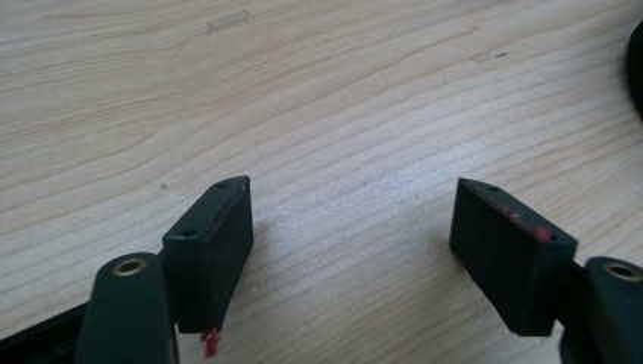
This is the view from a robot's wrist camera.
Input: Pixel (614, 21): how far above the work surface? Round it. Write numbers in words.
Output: Zero inches.
